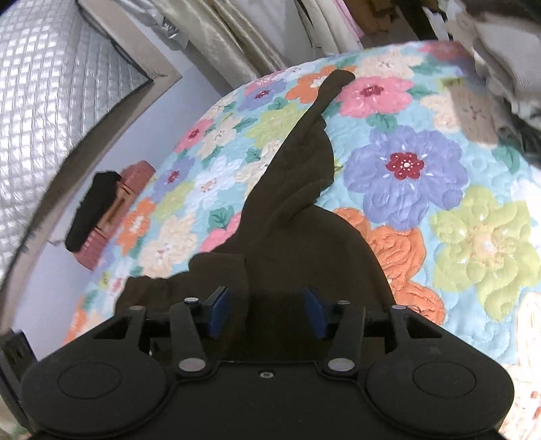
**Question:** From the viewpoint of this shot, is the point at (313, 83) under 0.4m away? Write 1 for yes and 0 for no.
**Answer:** 0

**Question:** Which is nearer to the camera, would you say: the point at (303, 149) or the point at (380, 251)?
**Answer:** It's the point at (380, 251).

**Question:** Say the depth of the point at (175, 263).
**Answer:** Approximately 0.404m.

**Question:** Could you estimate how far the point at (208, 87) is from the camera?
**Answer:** Close to 1.228m.

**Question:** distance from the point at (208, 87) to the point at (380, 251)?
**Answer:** It's about 1.383m.

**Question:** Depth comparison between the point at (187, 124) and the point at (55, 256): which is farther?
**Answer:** The point at (187, 124) is further.

